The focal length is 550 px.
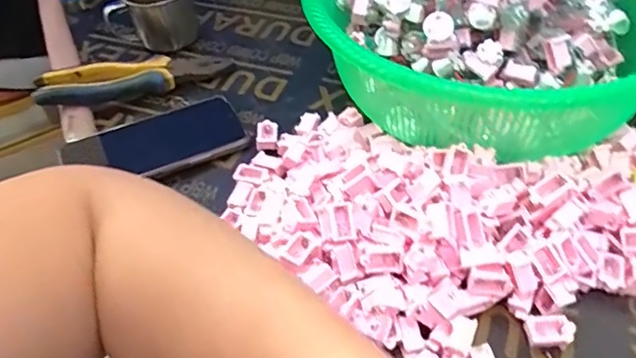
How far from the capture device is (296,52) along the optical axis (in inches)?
24.14

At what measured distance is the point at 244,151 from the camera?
1.653ft

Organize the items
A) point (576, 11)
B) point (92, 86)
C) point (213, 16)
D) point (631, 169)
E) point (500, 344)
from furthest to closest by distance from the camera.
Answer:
point (213, 16) → point (92, 86) → point (576, 11) → point (631, 169) → point (500, 344)

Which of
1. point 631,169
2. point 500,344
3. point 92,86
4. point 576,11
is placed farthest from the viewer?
point 92,86

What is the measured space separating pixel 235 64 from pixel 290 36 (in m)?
0.082

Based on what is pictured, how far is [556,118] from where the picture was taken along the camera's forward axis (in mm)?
451

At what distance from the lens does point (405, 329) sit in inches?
14.55

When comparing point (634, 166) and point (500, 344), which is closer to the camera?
point (500, 344)

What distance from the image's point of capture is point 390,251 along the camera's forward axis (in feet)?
1.271

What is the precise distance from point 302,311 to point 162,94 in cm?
39.1

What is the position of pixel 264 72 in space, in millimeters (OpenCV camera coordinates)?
(-57, -114, 586)

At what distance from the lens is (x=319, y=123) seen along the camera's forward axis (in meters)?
0.511

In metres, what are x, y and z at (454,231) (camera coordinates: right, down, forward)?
(0.094, 0.036, 0.379)

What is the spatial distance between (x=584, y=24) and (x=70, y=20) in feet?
1.901

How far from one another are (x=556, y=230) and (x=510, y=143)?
0.111 metres

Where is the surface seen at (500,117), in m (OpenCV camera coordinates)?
(0.159, -0.054, 0.476)

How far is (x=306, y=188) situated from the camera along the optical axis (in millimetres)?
441

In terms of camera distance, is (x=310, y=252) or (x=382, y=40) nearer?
(x=310, y=252)

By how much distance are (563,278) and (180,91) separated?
0.402 metres

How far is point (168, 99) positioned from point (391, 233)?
11.49 inches

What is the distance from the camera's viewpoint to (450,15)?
1.501 feet

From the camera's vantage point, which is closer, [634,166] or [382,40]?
[634,166]

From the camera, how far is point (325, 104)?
545 mm
